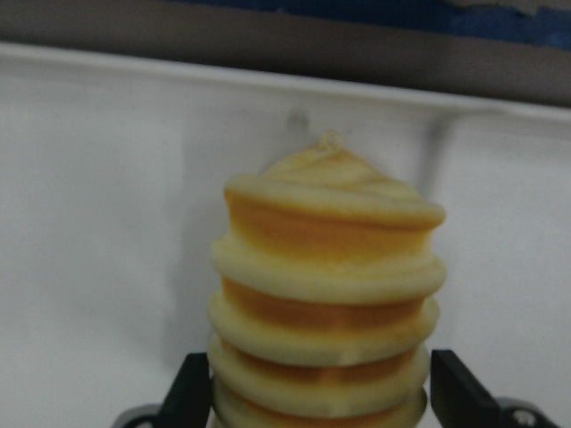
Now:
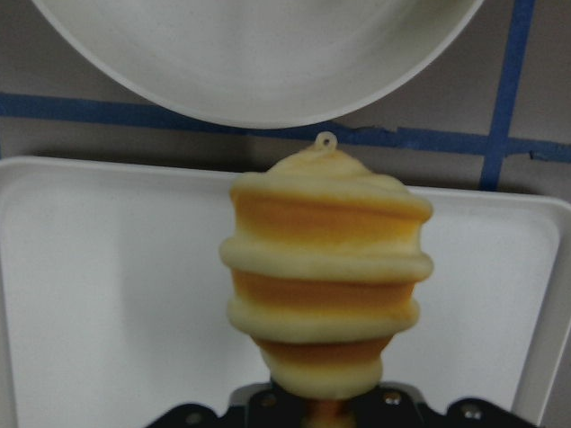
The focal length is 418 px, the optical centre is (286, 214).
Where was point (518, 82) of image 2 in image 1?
out of view
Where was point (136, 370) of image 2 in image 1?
[104, 375]
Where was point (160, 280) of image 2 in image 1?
[136, 249]
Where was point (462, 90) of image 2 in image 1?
out of view
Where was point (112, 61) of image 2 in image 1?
out of view
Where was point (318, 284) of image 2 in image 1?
moved
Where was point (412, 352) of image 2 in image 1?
[510, 373]
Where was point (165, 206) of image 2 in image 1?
[142, 131]
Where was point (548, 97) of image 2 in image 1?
out of view
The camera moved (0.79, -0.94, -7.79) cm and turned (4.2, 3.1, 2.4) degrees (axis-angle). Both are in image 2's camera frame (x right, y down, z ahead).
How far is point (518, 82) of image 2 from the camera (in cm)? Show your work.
Match in image 1: out of view, so can't triangulate
Depth ~ 19.9 cm
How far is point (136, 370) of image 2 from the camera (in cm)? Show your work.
Match in image 1: (104, 375)
Lens distortion: small
Without the rotation = (104, 375) rotated by (-4.2, -3.1, -2.4) degrees = (78, 425)
Shift in x = 78 - 136 = -58 px
Pixels from centre = 78 - 286 = -208 px
Depth = (focal length * move right - pixels from centre * move ahead) / shift = (418 * 0.79 - (-208) * (-7.79)) / (-58) = (330.22 - 1620.32) / (-58) = -1290.1 / (-58) = 22.2 cm
